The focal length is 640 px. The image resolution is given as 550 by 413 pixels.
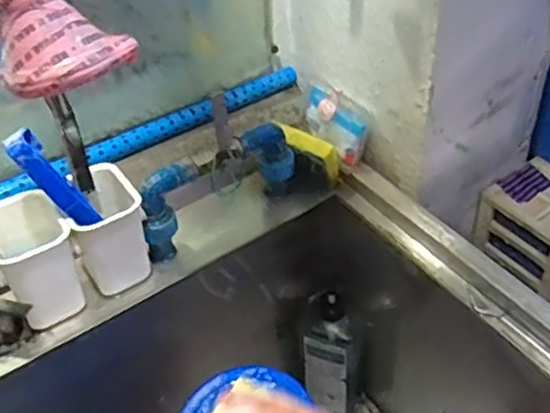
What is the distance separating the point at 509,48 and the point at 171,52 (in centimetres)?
41.5

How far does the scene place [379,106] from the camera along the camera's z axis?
0.80 meters

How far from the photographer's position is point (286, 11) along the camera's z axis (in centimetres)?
86.2

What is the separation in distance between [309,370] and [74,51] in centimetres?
76.3

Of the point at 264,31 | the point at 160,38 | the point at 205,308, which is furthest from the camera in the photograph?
the point at 205,308

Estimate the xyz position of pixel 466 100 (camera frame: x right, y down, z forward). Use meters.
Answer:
(0.237, -0.130, 0.756)

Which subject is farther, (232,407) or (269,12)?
(269,12)

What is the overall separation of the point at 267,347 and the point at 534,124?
621mm

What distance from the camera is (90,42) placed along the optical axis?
344mm

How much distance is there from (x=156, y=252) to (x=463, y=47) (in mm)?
423

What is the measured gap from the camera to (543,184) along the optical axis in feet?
3.11

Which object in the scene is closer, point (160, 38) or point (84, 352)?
point (160, 38)

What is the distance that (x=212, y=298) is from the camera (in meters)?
1.20

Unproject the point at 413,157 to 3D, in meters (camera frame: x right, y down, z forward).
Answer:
(0.176, -0.061, 0.789)

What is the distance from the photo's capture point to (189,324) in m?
1.17

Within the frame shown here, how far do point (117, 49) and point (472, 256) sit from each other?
19.19 inches

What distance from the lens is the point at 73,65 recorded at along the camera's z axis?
1.101ft

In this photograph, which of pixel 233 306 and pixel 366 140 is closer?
pixel 366 140

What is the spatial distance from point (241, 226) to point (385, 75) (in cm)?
26.3

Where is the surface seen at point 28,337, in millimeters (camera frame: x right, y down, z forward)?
(-247, 130, 714)

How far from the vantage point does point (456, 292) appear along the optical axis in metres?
0.72

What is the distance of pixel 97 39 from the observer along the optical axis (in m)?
0.35

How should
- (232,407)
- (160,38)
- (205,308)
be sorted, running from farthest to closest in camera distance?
(205,308) → (160,38) → (232,407)
